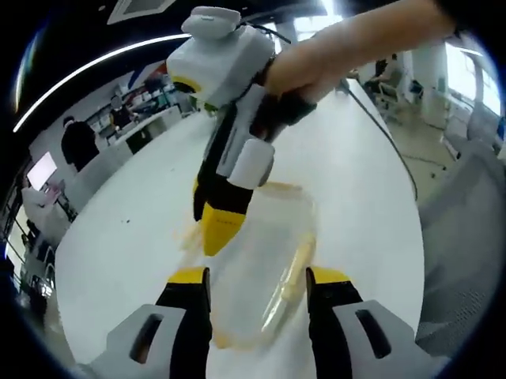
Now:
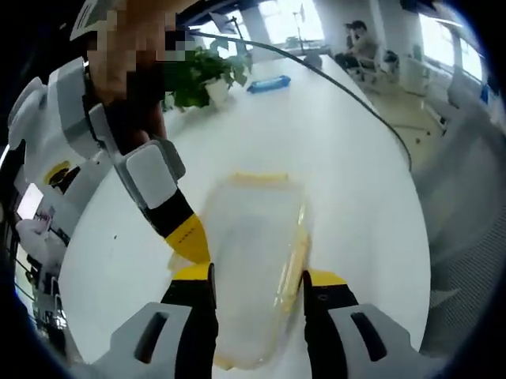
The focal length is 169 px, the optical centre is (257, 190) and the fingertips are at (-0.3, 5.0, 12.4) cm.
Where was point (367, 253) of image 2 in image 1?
[366, 267]
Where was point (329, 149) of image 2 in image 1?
[344, 171]
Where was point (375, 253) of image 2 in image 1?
[374, 267]
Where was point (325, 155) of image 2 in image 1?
[339, 176]
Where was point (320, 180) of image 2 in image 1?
[331, 196]
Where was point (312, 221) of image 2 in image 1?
[318, 230]
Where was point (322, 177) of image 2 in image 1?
[333, 194]
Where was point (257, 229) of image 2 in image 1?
[267, 231]
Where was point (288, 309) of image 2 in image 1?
[288, 297]
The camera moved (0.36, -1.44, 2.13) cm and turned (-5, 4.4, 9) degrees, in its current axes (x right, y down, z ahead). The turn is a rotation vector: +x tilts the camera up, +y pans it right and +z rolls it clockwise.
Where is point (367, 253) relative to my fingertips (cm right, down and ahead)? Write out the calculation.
In image 1: (366, 267)
Lens distortion: significant, but it mostly cancels in the depth
Without the rotation = (366, 267) rotated by (5, -4.4, -9) degrees = (354, 231)
Parallax in y = 231 - 253 = -22 px
Pixels from centre = 231 - 190 = 41 px
Depth = (focal length × move down - pixels from centre × move ahead) / parallax = (169 × (-1.44) - 41 × 2.13) / (-22) = (-243.36 - 87.33) / (-22) = -330.69 / (-22) = 15.0 cm
Right of the camera ≈ 12.3 cm
Down from the camera ≈ 7.1 cm
From the fingertips = (right, down, depth) - fingertips = (12.3, 7.1, 15.0) - (-0.3, 5.0, 12.4) = (12.6, 2.1, 2.6) cm
Between the fingers? no
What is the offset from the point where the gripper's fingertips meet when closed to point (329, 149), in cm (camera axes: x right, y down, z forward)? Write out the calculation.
In image 1: (344, 171)
Lens distortion: small
Without the rotation = (344, 171) rotated by (5, -4.4, -9) degrees = (324, 145)
Parallax in x = 324 - 329 = -5 px, too small to triangulate
Depth by eye ≈ 27.3 cm
Right of the camera ≈ 12.6 cm
Down from the camera ≈ -7.3 cm
From the fingertips = (right, down, depth) - fingertips = (12.6, -7.3, 27.3) - (-0.3, 5.0, 12.4) = (12.9, -12.3, 14.9) cm
Between the fingers? no
